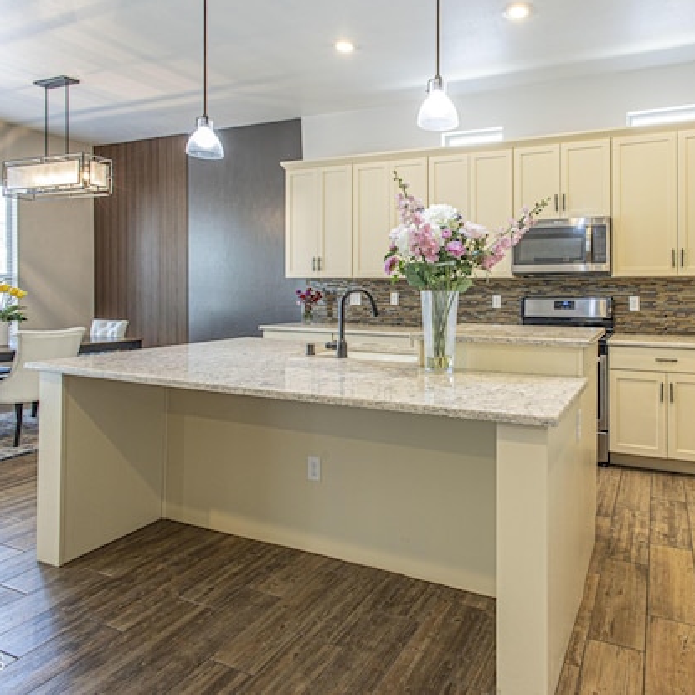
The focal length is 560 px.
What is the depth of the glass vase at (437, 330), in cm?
216.6
